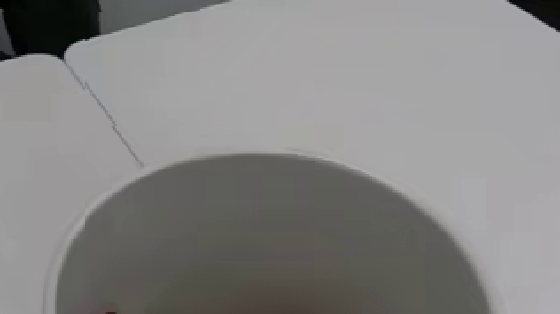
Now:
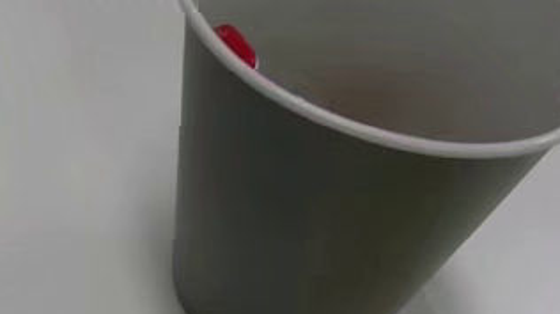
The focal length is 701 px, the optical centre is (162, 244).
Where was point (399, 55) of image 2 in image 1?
[314, 278]
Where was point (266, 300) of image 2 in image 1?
out of view
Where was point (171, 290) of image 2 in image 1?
out of view
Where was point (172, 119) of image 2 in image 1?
out of view
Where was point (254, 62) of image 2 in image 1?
out of view
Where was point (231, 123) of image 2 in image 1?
out of view
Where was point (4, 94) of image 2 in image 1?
out of view
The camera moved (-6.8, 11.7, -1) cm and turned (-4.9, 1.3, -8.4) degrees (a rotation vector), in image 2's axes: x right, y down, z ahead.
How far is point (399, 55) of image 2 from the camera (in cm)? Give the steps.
In image 1: (314, 278)
Lens distortion: small
Corrected for the turn = (314, 278) rotated by (4.9, -1.3, 8.4) degrees = (295, 239)
Disparity in y = 239 - 55 = 184 px
Pixels from centre = 239 - 244 = -5 px
Depth = (focal length × move down - pixels from centre × move ahead) / disparity = (701 × 11.7 - (-5) × (-1)) / 184 = (8201.7 - 5) / 184 = 8196.7 / 184 = 44.5 cm
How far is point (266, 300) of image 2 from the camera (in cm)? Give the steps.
In image 1: out of view, so can't triangulate
Depth ≈ 38.9 cm
